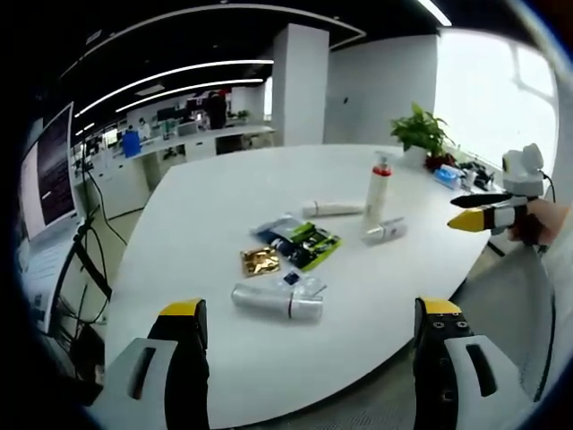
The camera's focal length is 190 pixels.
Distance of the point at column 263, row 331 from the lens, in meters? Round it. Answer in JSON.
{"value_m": 0.21}
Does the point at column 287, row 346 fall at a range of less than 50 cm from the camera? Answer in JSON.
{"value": true}
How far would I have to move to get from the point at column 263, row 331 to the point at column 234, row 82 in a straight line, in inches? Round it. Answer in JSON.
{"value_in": 242}
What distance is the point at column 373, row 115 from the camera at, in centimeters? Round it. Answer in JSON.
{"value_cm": 249}
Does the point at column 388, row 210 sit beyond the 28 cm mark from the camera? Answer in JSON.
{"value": true}
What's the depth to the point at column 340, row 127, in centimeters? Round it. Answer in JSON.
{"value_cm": 317}
